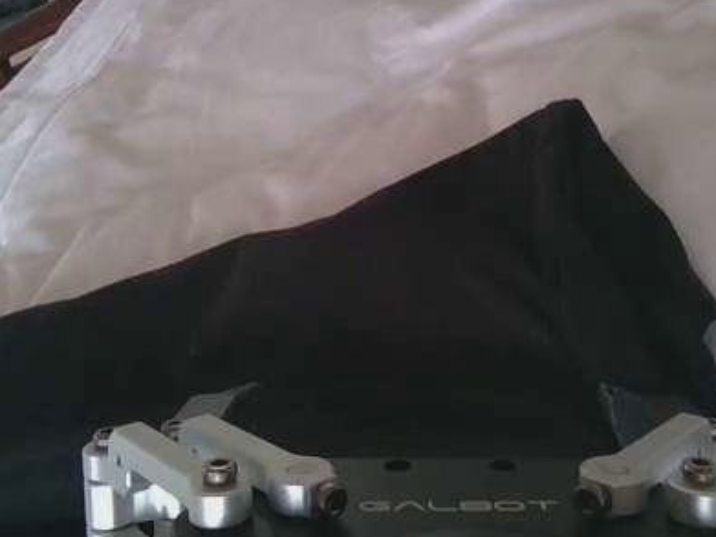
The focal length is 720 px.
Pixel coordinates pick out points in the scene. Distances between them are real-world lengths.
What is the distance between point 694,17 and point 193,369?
282 mm

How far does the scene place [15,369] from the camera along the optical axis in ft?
1.175

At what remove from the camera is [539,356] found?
0.766 ft

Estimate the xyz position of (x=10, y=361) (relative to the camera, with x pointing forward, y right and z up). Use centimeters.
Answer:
(36.4, -17.1, -4.6)

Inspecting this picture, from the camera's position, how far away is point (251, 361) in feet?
0.979

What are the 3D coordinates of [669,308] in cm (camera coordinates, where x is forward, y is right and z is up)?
(21.7, 9.6, -1.3)

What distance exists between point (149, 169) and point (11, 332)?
0.601 feet

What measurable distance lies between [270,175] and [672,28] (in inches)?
9.32

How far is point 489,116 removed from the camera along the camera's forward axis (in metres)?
0.377

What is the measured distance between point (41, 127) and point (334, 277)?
47.9 cm

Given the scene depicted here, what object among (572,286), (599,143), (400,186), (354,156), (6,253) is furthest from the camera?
(6,253)

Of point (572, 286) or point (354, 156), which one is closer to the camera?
point (572, 286)

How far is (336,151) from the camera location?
0.426 m

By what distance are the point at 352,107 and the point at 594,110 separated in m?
0.192

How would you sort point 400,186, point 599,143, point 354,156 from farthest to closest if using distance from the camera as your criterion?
point 354,156 > point 400,186 > point 599,143

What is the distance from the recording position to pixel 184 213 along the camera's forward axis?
17.66 inches

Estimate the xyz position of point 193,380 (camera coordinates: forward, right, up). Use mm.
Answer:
(311, -69, -47)

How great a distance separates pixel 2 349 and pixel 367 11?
1.133 feet

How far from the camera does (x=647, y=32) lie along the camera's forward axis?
13.29 inches

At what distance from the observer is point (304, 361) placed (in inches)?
11.19

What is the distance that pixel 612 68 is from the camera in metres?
0.323

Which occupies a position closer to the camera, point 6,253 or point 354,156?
point 354,156

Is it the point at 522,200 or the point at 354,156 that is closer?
the point at 522,200
